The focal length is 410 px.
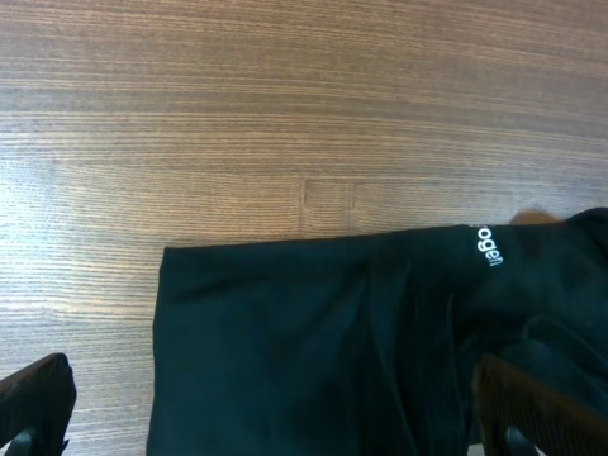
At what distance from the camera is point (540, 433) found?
0.075 metres

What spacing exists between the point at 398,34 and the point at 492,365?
0.288 m

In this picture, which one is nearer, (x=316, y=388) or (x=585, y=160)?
(x=316, y=388)

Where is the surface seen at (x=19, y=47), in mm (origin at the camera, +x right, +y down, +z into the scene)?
(-183, -116, 249)

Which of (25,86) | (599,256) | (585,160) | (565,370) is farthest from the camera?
(585,160)

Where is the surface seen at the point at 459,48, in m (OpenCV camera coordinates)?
(0.121, -0.140, 0.329)

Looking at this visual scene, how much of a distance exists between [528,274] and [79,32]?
343 millimetres

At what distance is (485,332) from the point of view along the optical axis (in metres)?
0.280

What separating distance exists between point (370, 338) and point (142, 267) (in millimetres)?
157

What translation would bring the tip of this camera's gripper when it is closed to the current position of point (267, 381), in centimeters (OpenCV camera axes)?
(-1.6, 6.4, 16.5)

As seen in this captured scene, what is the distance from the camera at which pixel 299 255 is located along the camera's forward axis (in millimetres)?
287

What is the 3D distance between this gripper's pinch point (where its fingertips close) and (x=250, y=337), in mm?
176

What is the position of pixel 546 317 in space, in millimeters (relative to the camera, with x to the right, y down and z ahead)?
(158, 58, 278)

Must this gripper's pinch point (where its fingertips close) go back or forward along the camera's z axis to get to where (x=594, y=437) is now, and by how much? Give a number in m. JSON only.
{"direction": "back", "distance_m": 0.031}

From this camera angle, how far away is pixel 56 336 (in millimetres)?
246

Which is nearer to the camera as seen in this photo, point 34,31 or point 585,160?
point 34,31

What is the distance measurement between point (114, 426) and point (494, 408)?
0.807 feet

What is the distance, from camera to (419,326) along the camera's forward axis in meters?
0.278

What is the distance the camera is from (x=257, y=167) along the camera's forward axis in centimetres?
28.4

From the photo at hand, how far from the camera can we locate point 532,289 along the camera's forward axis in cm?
28.7

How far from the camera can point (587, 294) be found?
0.289 meters

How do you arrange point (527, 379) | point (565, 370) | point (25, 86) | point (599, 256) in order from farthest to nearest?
point (599, 256)
point (565, 370)
point (25, 86)
point (527, 379)

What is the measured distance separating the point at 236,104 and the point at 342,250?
12.6 cm

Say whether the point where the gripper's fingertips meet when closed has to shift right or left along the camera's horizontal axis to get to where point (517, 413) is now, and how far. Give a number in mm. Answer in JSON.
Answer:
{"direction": "right", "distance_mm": 49}

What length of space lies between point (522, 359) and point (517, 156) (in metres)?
0.158

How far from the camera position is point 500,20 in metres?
0.340

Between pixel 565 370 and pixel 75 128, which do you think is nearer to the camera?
pixel 75 128
